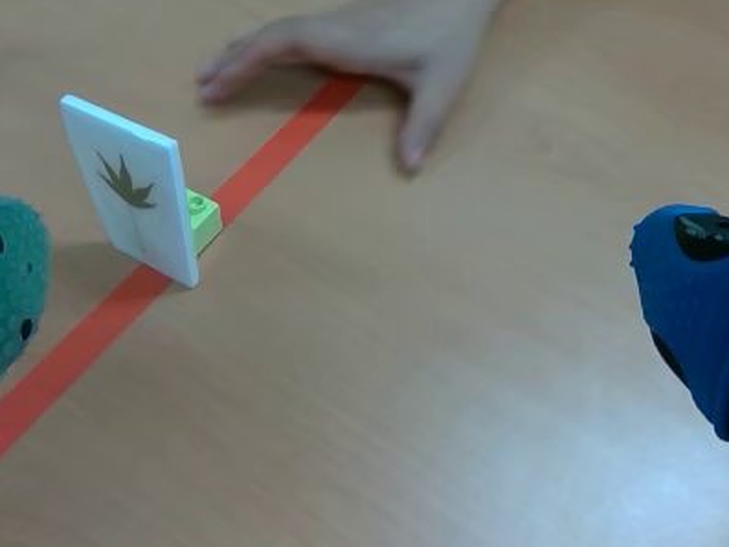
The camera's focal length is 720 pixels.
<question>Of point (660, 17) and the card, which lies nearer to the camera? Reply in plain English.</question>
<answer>Should be the card.</answer>
